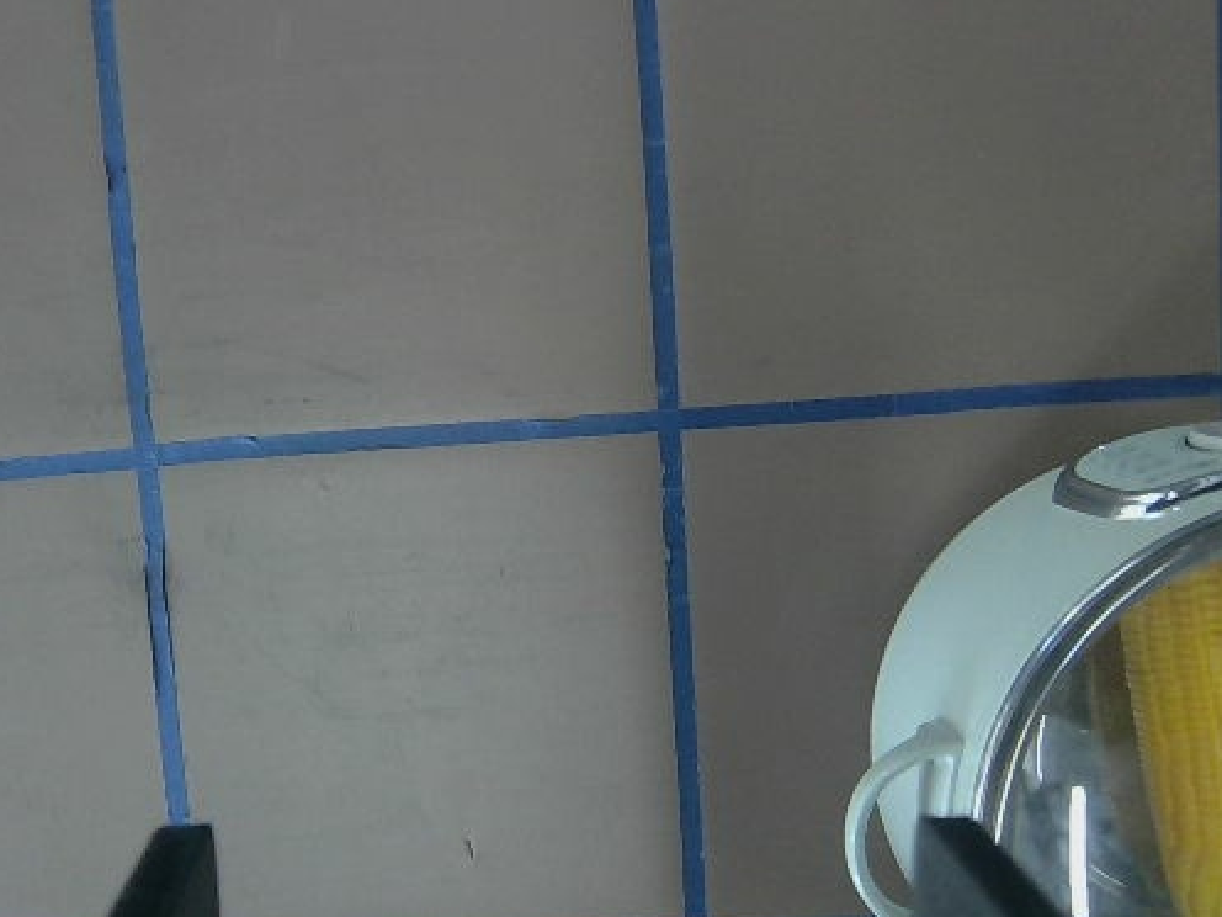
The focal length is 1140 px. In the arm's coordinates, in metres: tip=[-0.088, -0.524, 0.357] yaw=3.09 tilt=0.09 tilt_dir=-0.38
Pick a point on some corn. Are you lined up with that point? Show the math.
Corn: pixel (1186, 632)
Going straight down, the gripper lands at: (565, 505)
Gap right in the picture ≈ 0.223 m
Gap up in the picture ≈ -0.034 m
Picture right, in the arm's axes = (cos(yaw), sin(yaw)) = (cos(3.09), sin(3.09)) = (-0.999, 0.052)
Picture up, in the arm's axes = (-sin(yaw), cos(yaw)) = (-0.052, -0.999)
Move = gap right * picture right + gap up * picture up = 0.223 * (-0.999, 0.052) + (-0.034) * (-0.052, -0.999) = (-0.221, 0.046) m
Target = tip + move = (-0.088, -0.524) + (-0.221, 0.046) = (-0.309, -0.478) m
Distance to move = sqrt((-0.221)^2 + 0.046^2) = 0.226 m
Lined up (within 0.02 m)? 0.226 >= 0.02, so no
